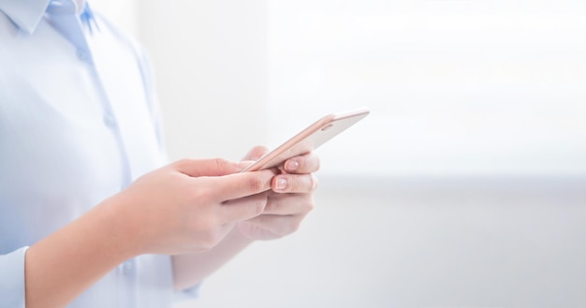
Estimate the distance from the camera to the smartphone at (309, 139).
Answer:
About 75.7cm.
